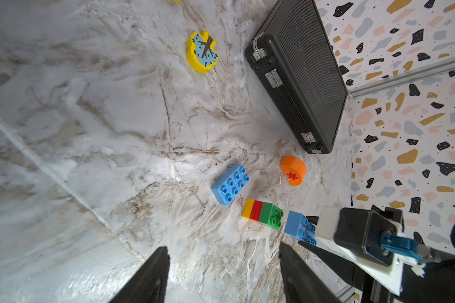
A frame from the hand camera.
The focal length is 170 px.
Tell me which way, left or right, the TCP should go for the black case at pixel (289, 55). right
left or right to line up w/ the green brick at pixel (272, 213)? right
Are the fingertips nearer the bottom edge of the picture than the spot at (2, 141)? yes
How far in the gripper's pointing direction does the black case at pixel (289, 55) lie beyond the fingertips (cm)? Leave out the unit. 28.9
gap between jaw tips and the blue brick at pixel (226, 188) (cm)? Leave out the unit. 16.3
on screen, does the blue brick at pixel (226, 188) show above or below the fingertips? above
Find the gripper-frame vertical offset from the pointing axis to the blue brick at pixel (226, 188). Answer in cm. 6.9 down
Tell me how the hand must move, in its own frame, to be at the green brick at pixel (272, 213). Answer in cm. 7.5 to the right; 10.9 down; 14.0 forward
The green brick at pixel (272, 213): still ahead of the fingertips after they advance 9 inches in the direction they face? no
